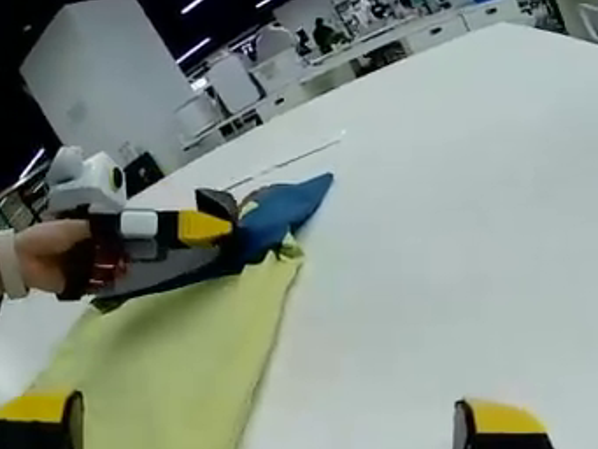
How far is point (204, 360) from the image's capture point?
24.0 cm

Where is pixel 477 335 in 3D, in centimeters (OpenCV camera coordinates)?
(8.4, 5.1, 15.3)

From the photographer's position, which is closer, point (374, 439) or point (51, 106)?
point (374, 439)

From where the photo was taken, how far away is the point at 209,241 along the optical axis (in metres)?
0.322

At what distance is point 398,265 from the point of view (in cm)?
23.1

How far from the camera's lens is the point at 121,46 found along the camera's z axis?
2.835 metres

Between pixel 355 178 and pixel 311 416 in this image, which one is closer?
pixel 311 416

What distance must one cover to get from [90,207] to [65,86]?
3305 millimetres

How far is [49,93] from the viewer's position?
2757 millimetres

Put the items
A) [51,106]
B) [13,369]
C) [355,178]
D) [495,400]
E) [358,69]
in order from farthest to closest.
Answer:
1. [358,69]
2. [51,106]
3. [13,369]
4. [355,178]
5. [495,400]

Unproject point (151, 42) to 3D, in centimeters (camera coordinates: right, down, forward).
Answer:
(-143.4, -183.5, 317.3)

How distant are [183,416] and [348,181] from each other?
0.948ft

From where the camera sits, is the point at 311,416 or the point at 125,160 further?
the point at 125,160

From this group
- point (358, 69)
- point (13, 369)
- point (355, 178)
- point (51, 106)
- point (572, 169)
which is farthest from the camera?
point (358, 69)

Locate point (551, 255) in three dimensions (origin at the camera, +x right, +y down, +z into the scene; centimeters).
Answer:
(13.5, 1.6, 16.4)

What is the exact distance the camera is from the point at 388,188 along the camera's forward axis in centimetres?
33.4

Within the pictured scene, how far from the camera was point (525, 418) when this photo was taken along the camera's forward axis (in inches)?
3.12

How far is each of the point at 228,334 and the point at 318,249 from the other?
10.1cm

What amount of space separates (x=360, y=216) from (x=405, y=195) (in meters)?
0.043

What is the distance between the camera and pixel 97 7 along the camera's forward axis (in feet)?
8.647

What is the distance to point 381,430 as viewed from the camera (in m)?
0.137

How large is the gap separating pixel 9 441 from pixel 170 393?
177 millimetres

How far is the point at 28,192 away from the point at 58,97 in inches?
119.05
